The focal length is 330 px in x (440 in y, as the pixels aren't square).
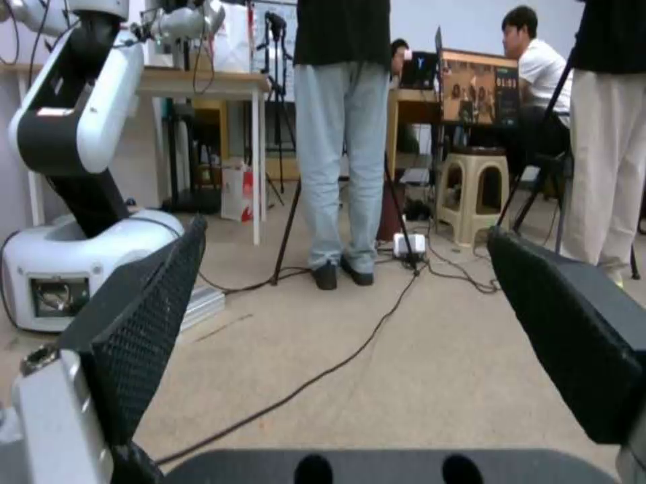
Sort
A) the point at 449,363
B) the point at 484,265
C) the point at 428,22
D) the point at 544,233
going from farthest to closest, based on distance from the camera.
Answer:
the point at 428,22 > the point at 544,233 > the point at 484,265 > the point at 449,363

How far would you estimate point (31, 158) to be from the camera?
0.91 metres

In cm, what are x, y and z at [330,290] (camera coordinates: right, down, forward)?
(2.3, 14.8, 134.3)

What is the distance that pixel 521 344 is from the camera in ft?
3.34

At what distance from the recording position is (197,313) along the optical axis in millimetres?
1103

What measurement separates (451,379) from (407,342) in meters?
0.18

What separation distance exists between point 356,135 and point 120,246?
0.87m

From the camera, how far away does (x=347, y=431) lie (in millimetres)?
713

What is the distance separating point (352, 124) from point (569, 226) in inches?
35.69

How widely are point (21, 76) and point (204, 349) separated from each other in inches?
61.28

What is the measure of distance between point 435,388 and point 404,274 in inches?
27.18

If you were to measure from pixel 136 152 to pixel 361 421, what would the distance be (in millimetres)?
1927

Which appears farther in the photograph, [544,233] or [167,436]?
[544,233]

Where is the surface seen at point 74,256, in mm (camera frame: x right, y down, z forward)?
(-755, 32, 970)

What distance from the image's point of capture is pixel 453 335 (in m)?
1.06

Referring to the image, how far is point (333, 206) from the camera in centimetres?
128.5

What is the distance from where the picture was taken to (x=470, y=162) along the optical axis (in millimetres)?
1717

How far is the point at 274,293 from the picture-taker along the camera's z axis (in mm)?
1313

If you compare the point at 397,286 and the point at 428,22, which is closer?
the point at 397,286

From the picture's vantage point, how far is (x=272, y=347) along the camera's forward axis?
989 millimetres

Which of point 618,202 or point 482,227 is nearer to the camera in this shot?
point 618,202

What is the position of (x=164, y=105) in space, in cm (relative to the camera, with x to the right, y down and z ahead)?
(-109.9, -70.0, 221.5)

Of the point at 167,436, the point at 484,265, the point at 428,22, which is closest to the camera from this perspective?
the point at 167,436
